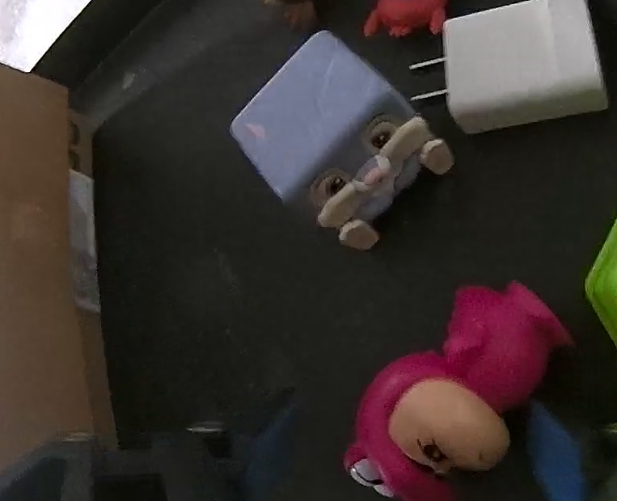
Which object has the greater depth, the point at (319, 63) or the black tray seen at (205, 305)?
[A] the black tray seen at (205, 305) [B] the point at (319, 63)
[A]
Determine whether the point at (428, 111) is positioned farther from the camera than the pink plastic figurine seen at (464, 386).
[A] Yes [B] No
[A]
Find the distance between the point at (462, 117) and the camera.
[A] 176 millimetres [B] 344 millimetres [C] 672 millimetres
[A]
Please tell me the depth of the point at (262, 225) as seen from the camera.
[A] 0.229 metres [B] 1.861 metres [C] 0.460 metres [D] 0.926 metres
[A]
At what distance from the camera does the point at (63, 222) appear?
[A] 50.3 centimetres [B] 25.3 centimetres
[B]
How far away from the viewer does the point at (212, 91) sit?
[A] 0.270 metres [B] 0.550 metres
[A]
